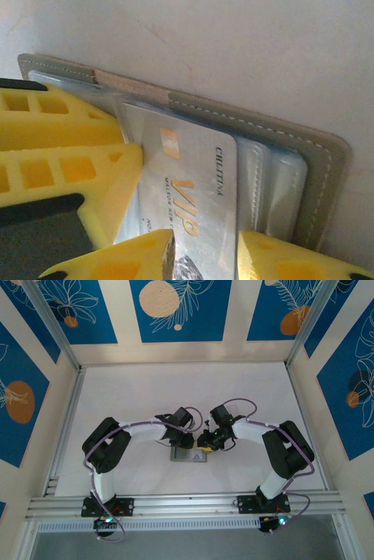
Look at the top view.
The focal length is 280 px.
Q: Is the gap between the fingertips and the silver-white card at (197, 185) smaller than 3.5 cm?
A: yes
